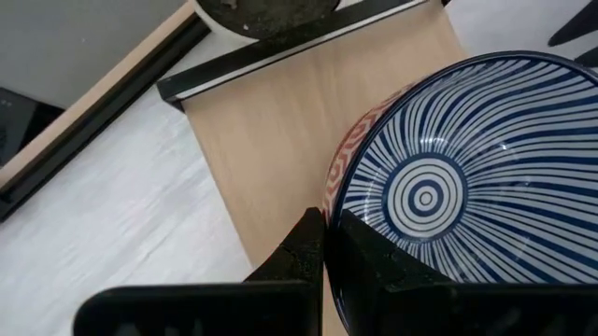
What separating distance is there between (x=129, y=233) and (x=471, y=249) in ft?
1.13

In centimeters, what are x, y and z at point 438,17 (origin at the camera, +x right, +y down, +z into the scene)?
(9.7, -10.9, 21.3)

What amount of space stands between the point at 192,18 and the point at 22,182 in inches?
10.15

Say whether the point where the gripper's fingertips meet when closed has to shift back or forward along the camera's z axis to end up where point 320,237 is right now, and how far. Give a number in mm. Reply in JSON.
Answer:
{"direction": "back", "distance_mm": 29}

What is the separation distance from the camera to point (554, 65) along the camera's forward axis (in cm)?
11.7

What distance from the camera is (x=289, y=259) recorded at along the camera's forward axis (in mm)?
68

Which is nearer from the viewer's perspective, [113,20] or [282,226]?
[282,226]

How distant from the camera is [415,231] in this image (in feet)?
0.48

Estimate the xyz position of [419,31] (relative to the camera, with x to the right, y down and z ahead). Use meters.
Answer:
(0.083, -0.099, 0.212)

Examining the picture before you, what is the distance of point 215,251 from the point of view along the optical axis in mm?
351

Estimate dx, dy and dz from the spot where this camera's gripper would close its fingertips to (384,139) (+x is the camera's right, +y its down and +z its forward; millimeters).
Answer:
(26, -33, 21)

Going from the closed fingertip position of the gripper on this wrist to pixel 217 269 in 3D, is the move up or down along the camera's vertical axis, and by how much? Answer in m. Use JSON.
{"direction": "down", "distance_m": 0.095}

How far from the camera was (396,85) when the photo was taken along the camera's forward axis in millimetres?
210

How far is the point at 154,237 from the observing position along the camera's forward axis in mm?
345

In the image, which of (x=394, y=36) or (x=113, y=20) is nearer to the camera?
(x=394, y=36)

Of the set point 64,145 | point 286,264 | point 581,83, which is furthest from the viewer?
point 64,145

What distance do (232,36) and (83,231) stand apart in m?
0.28

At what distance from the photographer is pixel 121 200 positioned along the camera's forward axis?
0.34 metres

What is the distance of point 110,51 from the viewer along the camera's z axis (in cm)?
35.3

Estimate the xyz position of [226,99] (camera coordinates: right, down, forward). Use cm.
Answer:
(-5.0, -4.8, 20.2)

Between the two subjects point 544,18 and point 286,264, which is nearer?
point 286,264

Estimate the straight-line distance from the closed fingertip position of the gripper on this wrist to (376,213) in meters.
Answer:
0.04

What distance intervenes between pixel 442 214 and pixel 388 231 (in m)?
0.03

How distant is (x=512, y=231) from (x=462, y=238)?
0.073ft

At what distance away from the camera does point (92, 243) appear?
339 millimetres

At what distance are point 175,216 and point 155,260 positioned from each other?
0.183ft

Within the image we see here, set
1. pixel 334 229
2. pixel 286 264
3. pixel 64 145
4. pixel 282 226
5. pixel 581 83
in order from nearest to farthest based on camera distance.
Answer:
pixel 286 264 → pixel 334 229 → pixel 581 83 → pixel 282 226 → pixel 64 145
